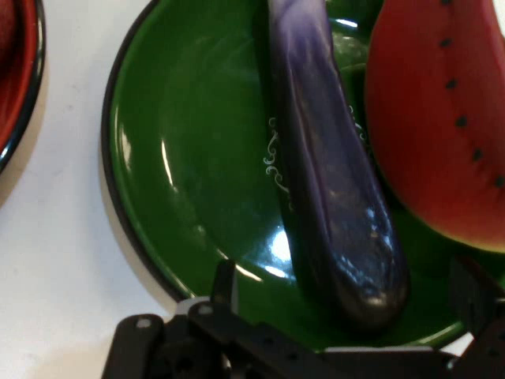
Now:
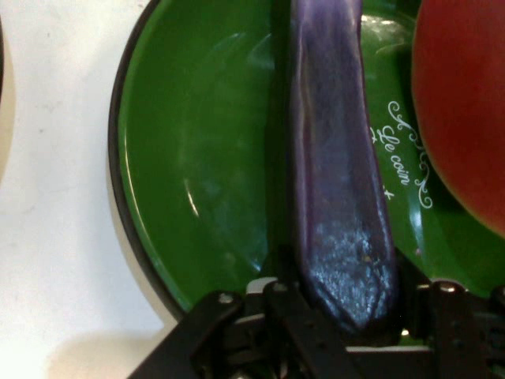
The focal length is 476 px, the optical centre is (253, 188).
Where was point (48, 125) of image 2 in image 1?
[74, 108]
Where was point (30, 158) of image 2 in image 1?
[58, 135]
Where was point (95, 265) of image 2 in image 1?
[111, 226]
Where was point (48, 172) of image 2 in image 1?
[73, 148]
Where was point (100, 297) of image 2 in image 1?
[114, 252]
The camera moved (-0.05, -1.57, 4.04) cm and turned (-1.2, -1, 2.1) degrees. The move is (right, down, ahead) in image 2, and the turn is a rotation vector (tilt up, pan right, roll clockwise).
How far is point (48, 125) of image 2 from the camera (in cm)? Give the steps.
Match in image 1: (74, 108)
Lens distortion: small
Without the rotation = (74, 108) rotated by (1.2, 1, -2.1) degrees = (80, 105)
Parallax in x = 80 - 48 = 32 px
Pixels from centre = 80 - 253 = -173 px
Depth = (focal length * move right - pixels from centre * move ahead) / parallax = (476 * (-0.05) - (-173) * 4.04) / 32 = (-23.8 - (-698.92)) / 32 = 675.12 / 32 = 21.1 cm
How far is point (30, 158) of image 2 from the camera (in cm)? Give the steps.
Match in image 1: (58, 135)
Lens distortion: small
Without the rotation = (58, 135) rotated by (1.2, 1, -2.1) degrees = (65, 132)
Parallax in x = 65 - 30 = 35 px
Pixels from centre = 65 - 253 = -188 px
Depth = (focal length * move right - pixels from centre * move ahead) / parallax = (476 * (-0.05) - (-188) * 4.04) / 35 = (-23.8 - (-759.52)) / 35 = 735.72 / 35 = 21.0 cm
